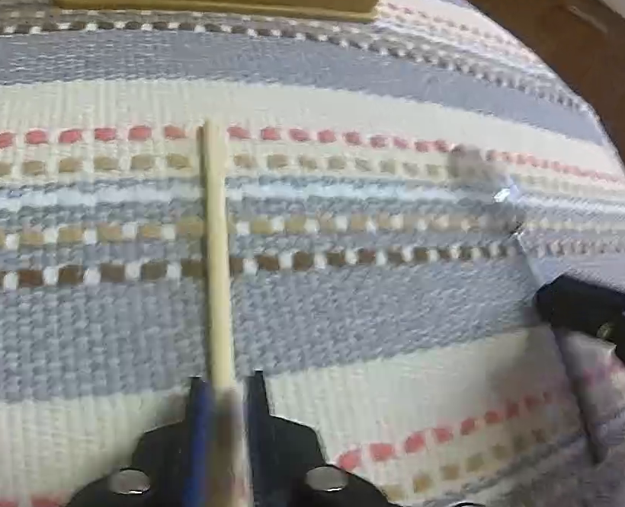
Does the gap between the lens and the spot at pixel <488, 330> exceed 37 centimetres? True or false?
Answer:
False.
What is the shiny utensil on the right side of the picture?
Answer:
A metal spoon
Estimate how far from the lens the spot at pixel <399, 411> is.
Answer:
15.3 centimetres.
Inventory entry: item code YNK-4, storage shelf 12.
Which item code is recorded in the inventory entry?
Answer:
The recorded item code is YNK-4.
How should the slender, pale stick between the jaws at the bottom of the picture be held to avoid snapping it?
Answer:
With a gentle, even grip
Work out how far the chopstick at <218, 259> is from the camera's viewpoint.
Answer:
14.9 centimetres.
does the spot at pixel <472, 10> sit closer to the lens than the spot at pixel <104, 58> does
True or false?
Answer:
False.
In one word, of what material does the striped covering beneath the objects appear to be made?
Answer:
Fabric
